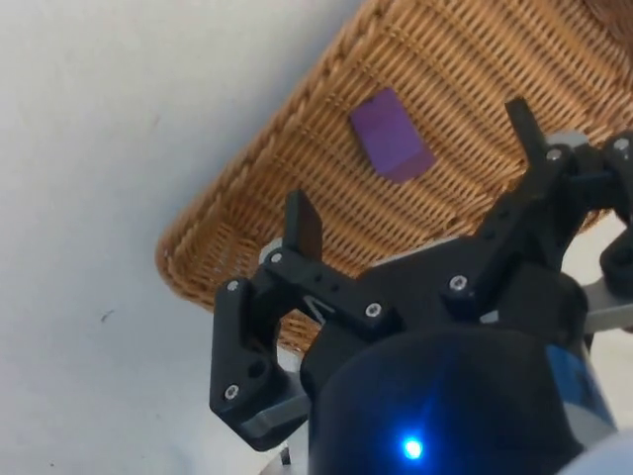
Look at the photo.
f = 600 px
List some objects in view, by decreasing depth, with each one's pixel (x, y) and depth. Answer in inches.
purple block: [392, 142], 13.9 in
brown wicker basket: [454, 64], 13.8 in

